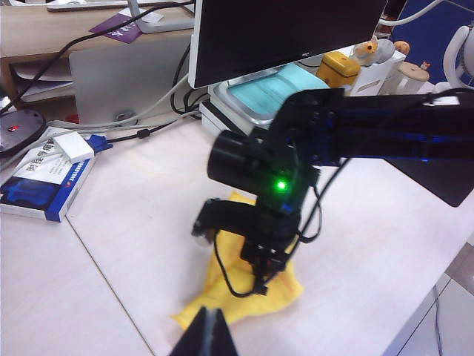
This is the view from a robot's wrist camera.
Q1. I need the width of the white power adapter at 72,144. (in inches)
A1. roughly 1.6 inches

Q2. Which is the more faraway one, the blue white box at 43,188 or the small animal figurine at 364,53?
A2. the small animal figurine

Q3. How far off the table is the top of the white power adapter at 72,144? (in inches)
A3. roughly 1.5 inches

